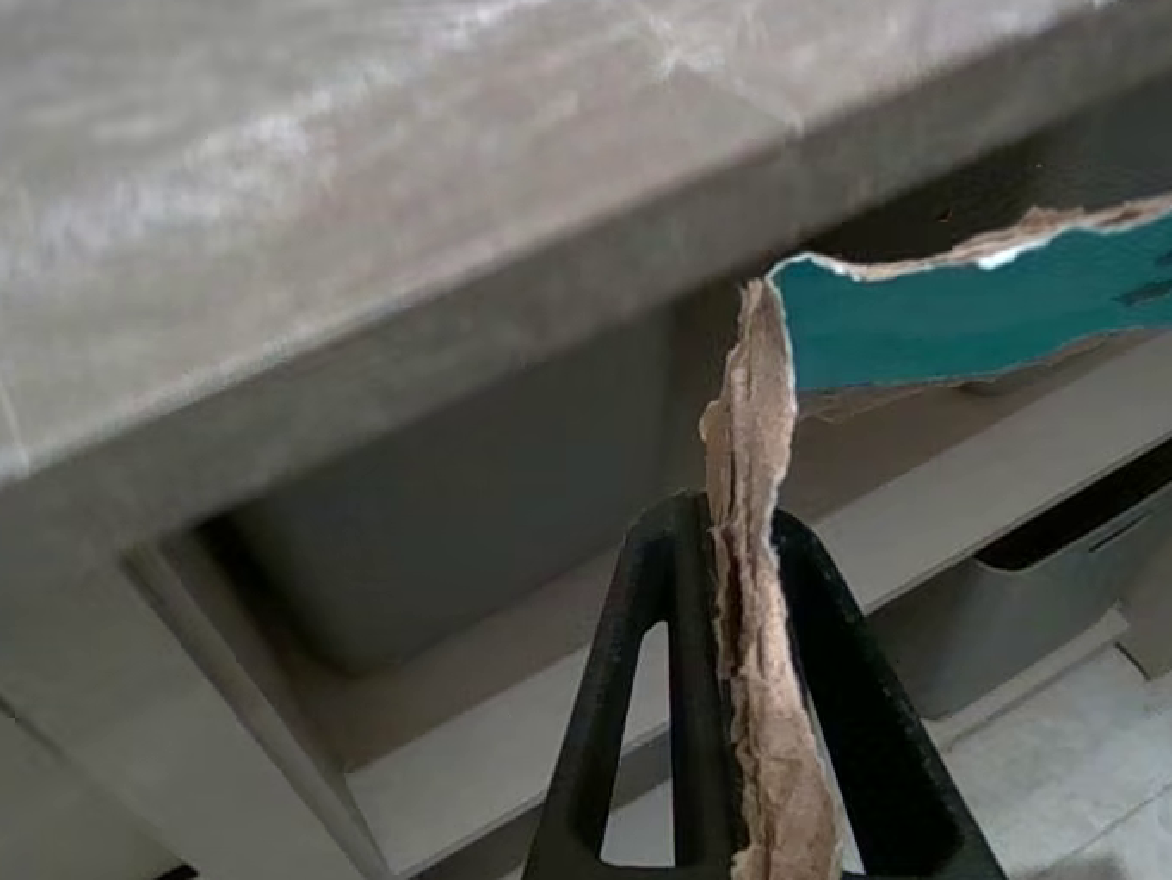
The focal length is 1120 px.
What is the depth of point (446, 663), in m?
0.689
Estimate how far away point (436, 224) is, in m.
0.267
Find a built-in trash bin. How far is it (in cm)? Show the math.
Pixel: (403, 543)
Endpoints: (285, 600), (668, 415)
Size in pixels = sqrt((668 - 285)^2 + (600 - 415)^2) = 425 px
Physical size ≈ 23.3 cm
Distance from the camera = focal length * physical size / size in pixels = 1120 * 23.3 / 425 = 61.4 cm
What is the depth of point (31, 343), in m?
0.251
